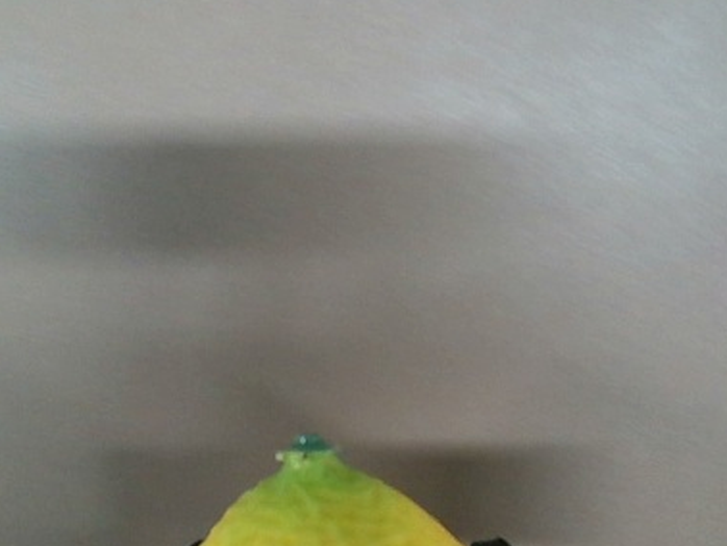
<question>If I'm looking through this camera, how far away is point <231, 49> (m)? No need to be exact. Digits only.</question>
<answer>0.17</answer>
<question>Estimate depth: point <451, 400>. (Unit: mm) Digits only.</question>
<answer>182</answer>
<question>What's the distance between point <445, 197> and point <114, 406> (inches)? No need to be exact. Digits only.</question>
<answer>4</answer>
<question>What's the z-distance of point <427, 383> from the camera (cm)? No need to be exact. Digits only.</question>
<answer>18</answer>
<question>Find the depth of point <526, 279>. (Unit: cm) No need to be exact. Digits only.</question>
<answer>18</answer>
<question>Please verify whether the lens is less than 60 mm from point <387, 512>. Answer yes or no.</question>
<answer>No</answer>
